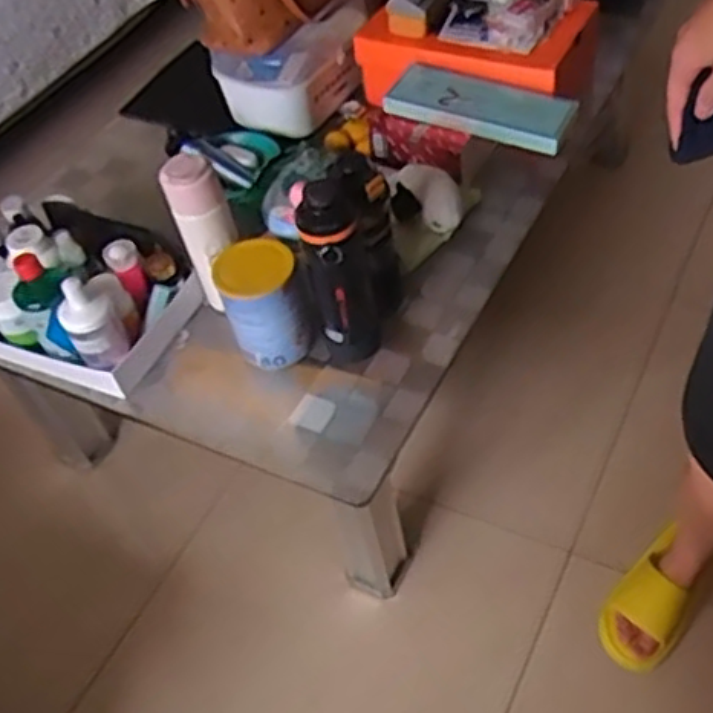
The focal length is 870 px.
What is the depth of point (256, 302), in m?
1.094
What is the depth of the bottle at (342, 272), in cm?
109.8
